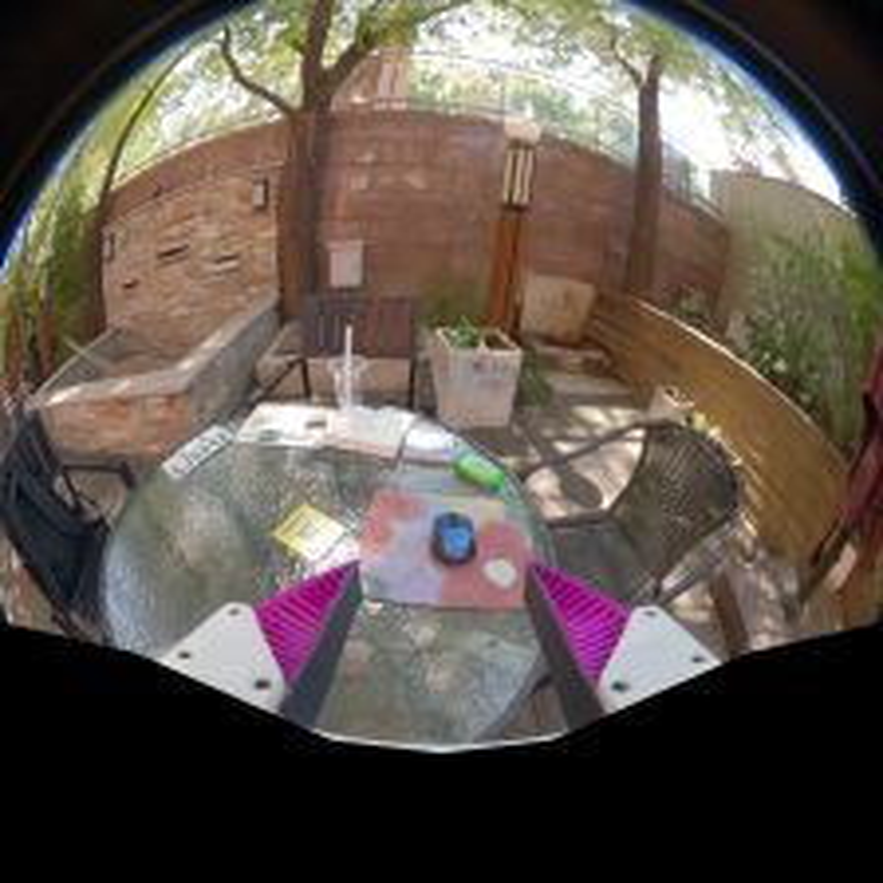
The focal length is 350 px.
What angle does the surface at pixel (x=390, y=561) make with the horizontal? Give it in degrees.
~1°.
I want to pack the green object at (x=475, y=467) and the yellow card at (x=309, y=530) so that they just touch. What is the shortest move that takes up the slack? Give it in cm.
~24 cm.
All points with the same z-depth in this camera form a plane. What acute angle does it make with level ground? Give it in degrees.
~55°.
